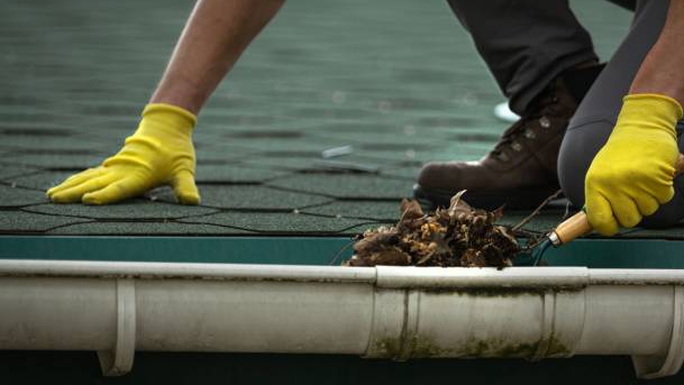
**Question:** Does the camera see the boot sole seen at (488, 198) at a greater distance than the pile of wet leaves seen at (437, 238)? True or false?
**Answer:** True.

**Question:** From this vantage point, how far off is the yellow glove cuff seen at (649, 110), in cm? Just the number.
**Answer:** 222.1

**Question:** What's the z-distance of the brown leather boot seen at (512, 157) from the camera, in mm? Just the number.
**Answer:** 2610

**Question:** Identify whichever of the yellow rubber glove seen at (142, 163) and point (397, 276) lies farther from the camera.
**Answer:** yellow rubber glove seen at (142, 163)

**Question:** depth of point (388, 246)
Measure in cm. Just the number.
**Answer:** 208.4

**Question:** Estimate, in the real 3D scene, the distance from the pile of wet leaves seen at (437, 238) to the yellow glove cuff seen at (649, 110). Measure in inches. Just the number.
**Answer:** 13.0

